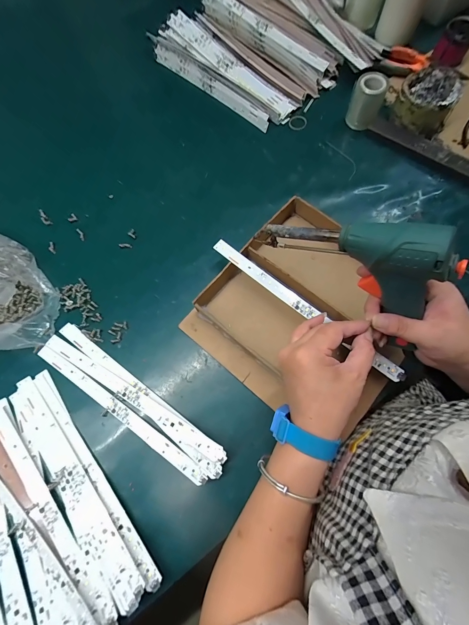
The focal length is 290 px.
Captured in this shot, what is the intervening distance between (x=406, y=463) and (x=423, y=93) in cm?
53.8

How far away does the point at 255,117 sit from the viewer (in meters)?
0.510

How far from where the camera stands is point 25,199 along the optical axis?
48.6 cm

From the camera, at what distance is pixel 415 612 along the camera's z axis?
0.143 meters

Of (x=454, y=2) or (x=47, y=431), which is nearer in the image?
(x=47, y=431)

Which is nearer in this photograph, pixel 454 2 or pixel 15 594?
pixel 15 594

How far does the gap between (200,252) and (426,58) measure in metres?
0.545

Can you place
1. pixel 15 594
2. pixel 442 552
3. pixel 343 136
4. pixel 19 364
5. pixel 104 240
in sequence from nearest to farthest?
pixel 442 552
pixel 15 594
pixel 19 364
pixel 104 240
pixel 343 136

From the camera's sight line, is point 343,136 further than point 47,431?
Yes

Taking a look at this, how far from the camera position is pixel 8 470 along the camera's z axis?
1.150ft

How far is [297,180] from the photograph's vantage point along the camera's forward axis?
477 millimetres

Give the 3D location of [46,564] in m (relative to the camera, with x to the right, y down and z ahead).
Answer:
(-0.206, 0.277, 0.315)

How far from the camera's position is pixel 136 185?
0.490 meters

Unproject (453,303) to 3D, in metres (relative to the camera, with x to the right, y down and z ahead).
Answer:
(0.207, -0.009, 0.271)

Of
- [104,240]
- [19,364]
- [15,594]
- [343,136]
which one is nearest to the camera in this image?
[15,594]

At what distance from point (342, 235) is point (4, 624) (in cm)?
52.6

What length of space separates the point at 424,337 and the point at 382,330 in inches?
1.40

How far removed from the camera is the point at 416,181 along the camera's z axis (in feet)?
1.490

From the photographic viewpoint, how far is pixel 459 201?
1.477 feet

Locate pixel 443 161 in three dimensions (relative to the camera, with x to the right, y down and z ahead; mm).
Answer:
(335, -242, 459)

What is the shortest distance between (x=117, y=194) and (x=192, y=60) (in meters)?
0.310

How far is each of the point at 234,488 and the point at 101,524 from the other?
152mm

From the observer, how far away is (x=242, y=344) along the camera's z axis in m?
0.392
